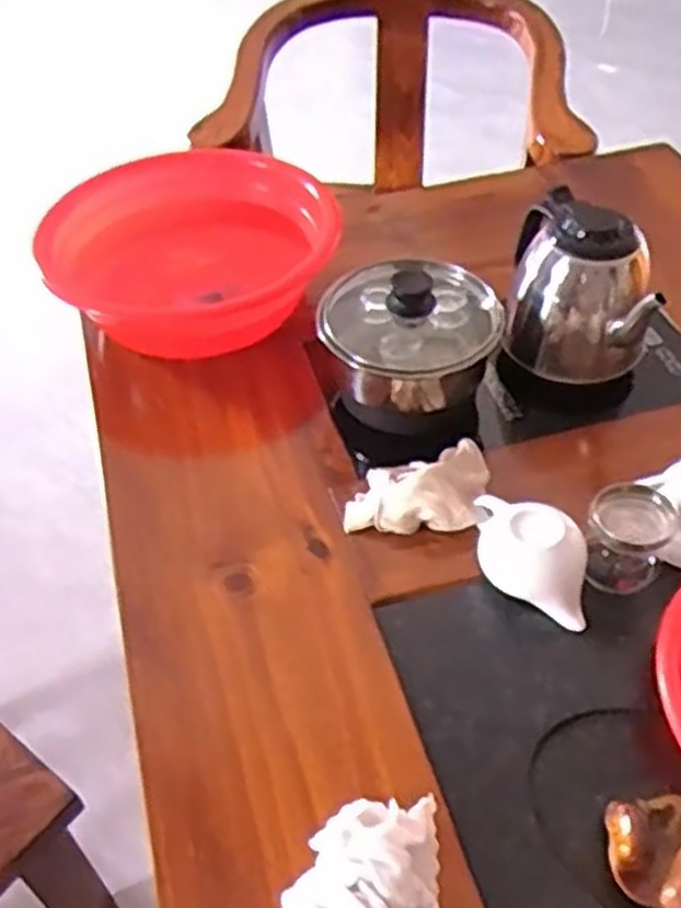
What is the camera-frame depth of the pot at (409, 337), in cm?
81.2
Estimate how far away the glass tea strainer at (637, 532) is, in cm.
68.1
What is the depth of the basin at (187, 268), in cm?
96.1
